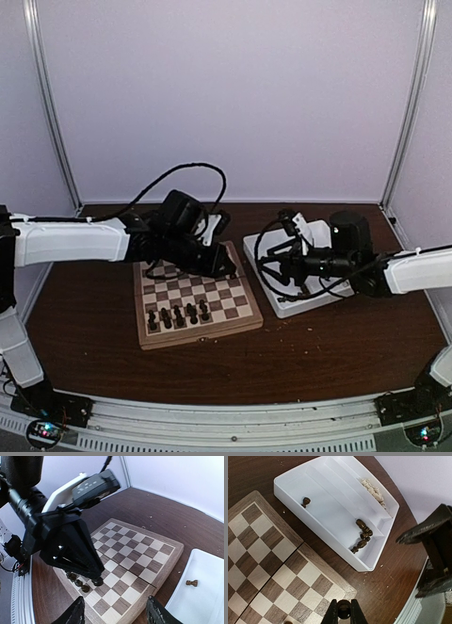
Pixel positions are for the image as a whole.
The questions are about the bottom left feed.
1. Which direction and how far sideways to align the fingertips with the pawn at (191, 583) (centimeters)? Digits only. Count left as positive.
-17.1
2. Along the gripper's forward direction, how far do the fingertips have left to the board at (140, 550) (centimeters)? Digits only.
20.7
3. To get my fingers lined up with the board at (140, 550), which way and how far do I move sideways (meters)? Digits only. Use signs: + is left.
-0.068
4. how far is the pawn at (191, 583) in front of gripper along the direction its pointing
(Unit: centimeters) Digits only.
9.2
